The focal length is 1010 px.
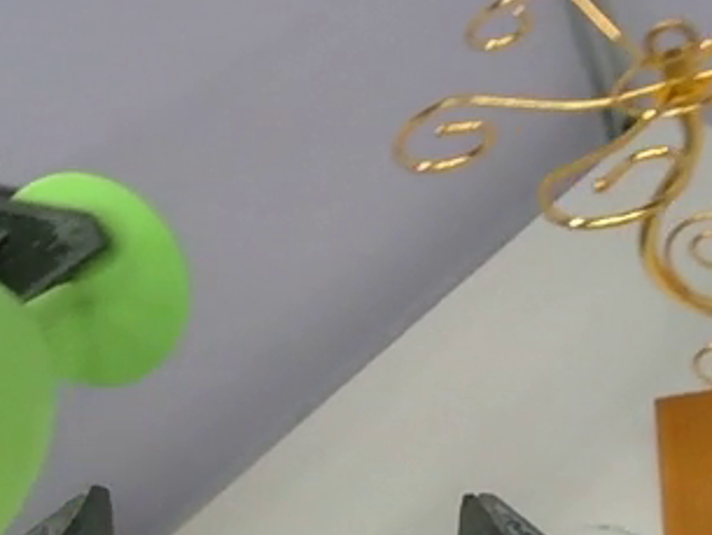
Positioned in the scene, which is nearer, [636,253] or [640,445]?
[640,445]

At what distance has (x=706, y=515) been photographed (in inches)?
24.64

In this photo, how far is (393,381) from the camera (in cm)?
87.2

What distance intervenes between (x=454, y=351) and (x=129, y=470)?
30.2 centimetres

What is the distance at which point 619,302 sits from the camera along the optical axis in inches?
32.89

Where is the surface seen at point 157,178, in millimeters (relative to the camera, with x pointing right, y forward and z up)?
(-159, 813, 69)

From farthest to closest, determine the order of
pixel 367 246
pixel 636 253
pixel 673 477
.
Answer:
pixel 367 246 → pixel 636 253 → pixel 673 477

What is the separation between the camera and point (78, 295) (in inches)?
13.11

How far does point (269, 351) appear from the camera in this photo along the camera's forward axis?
921 millimetres

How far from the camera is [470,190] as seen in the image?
100.4 centimetres

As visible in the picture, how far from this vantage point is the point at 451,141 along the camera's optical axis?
38.25 inches

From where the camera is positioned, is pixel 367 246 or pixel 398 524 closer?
pixel 398 524

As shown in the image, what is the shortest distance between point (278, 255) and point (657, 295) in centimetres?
32.0

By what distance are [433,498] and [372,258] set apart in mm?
280

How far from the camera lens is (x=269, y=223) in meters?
0.883

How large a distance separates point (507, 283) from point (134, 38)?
382mm

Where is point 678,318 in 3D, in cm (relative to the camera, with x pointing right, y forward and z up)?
(24.9, 79.4, -4.1)

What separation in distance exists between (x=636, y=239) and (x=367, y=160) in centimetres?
24.5

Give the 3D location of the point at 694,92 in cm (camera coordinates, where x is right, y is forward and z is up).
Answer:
(14.3, 44.5, 7.3)

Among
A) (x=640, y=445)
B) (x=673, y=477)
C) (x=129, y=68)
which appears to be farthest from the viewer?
(x=129, y=68)

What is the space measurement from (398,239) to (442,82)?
14.8cm

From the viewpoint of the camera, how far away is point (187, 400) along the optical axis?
88.4 centimetres
